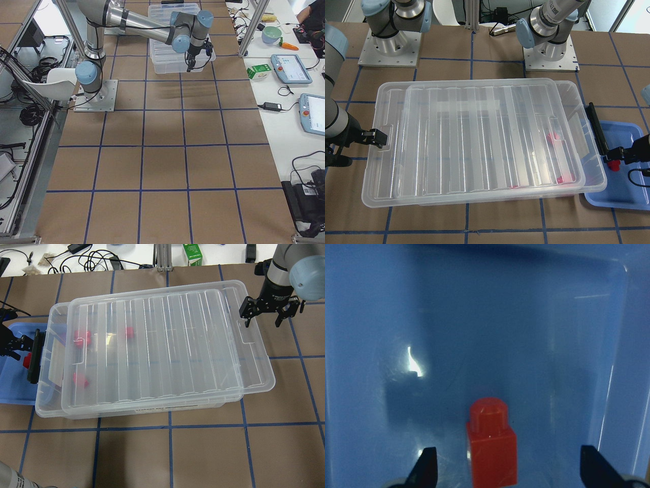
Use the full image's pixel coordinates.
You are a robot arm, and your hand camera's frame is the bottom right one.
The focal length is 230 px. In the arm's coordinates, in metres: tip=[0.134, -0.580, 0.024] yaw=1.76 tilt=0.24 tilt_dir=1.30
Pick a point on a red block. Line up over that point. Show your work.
Red block: pixel (492, 449)
Going straight down, the gripper lands at: (507, 451)
Gap right in the picture ≈ -0.011 m
Gap up in the picture ≈ 0.005 m
Picture right, in the arm's axes = (cos(yaw), sin(yaw)) = (cos(1.76), sin(1.76)) = (-0.188, 0.982)
Picture up, in the arm's axes = (-sin(yaw), cos(yaw)) = (-0.982, -0.188)
Move = gap right · picture right + gap up · picture up = -0.011 · (-0.188, 0.982) + 0.005 · (-0.982, -0.188) = (-0.003, -0.012) m
Target = tip + move = (0.134, -0.580) + (-0.003, -0.012) = (0.131, -0.592) m
Length of the move = √((-0.003)² + (-0.012)²) = 0.012 m
Lined up before the move (within 0.02 m)? 0.012 < 0.02, so yes
